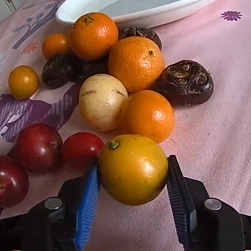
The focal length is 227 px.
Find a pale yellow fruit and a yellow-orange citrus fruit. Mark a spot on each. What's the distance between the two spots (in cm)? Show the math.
Pale yellow fruit: at (102, 101), depth ≈ 15.0 cm
Yellow-orange citrus fruit: at (132, 168), depth ≈ 9.1 cm
Difference across the image ≈ 3.5 cm
Depth difference = 15.0 − 9.1 = 5.9 cm
Straight-line distance = √(difference across the image² + depth difference²) = √(3.5² + 5.9²) = 6.9 cm
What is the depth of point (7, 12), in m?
1.264
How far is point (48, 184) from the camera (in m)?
0.157
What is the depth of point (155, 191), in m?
0.094
